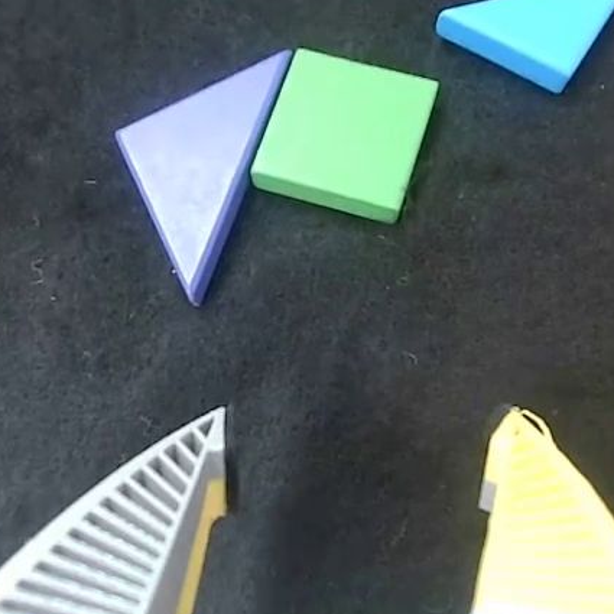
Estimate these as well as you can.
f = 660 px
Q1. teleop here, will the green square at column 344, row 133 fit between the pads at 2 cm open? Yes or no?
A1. no

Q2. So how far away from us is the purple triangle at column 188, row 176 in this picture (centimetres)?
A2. 16.1 cm

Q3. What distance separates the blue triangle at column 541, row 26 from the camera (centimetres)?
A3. 16.1 cm

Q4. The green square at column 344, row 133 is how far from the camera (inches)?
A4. 6.2 in

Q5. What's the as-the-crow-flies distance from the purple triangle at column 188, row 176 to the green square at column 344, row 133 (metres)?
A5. 0.039 m

